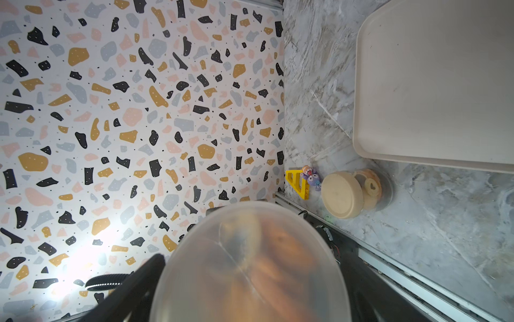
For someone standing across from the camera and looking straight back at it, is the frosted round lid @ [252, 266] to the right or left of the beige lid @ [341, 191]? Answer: right
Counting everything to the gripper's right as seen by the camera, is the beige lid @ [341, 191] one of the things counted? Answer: yes
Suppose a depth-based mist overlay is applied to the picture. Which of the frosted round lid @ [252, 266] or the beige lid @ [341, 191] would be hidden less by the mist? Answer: the frosted round lid
